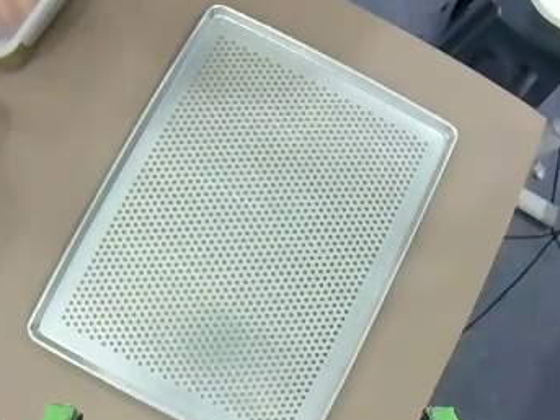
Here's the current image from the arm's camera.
The estimated depth of point (422, 267) from the camera is 61.0 centimetres.
The estimated depth of point (49, 327) from the camera is 55.9 centimetres.
The estimated depth of point (328, 66) from the camera is 63.0 centimetres.
The estimated depth of point (234, 263) from the camera is 59.1 centimetres.
The estimated depth of point (204, 58) from the camera is 62.2 centimetres.
The estimated depth of point (203, 8) from the camera is 63.4 centimetres.
